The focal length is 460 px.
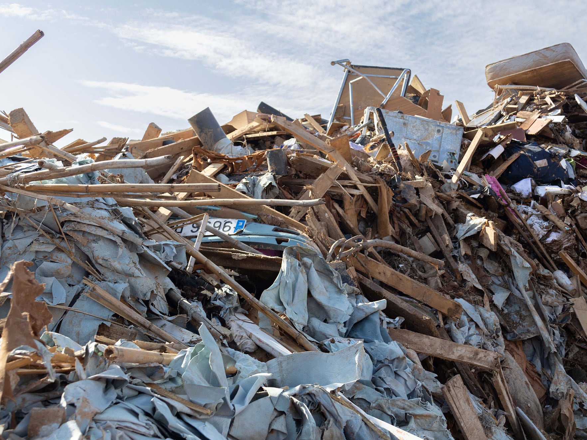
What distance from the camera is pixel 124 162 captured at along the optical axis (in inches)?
106

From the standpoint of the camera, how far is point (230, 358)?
2825 millimetres

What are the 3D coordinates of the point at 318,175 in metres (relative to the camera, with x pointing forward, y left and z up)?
(6.69, -0.36, 0.65)

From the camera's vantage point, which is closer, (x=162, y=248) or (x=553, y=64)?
(x=162, y=248)

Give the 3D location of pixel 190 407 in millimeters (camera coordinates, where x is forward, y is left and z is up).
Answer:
(2227, 497, -907)

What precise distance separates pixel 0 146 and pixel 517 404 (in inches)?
205

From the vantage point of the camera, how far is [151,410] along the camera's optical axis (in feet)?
7.02

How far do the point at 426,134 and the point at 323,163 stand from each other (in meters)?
3.87

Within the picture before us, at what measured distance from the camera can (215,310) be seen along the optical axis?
12.2 ft

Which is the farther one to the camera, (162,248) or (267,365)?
(162,248)

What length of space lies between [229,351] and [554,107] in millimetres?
11313

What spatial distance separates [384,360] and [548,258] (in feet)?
15.5

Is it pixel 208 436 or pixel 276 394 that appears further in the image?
pixel 276 394

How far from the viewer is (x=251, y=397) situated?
2.46 meters

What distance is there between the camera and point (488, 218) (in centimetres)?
732

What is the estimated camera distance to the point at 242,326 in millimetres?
3567

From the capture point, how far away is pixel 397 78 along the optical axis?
36.3 feet

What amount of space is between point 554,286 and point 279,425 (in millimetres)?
5346

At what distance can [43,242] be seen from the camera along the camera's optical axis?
130 inches

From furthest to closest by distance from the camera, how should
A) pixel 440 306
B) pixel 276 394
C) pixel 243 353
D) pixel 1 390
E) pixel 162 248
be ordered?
pixel 440 306, pixel 162 248, pixel 243 353, pixel 276 394, pixel 1 390

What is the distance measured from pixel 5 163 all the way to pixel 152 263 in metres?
1.63

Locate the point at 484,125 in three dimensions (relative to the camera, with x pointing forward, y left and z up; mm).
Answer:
(11279, -4631, 2299)

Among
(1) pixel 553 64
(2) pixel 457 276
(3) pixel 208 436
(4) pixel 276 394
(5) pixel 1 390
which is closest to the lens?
(5) pixel 1 390
